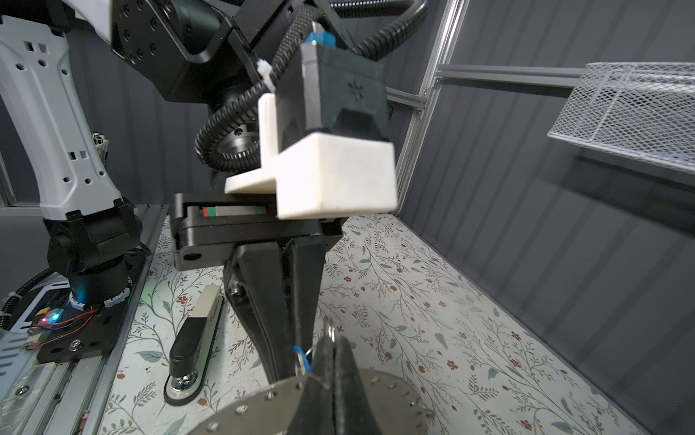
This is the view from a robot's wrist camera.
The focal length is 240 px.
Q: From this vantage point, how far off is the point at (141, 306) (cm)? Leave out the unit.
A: 38.3
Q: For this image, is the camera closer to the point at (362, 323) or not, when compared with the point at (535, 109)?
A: yes
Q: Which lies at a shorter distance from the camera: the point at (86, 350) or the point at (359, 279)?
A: point at (86, 350)
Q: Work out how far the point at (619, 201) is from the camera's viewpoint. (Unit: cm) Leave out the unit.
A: 42.7
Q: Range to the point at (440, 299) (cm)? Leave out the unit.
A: 54.6
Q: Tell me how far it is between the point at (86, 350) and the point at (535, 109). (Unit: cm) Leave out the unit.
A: 87.3
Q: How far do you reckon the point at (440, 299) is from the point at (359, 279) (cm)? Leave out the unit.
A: 18.7
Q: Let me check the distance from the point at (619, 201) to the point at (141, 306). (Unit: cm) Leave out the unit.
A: 81.8
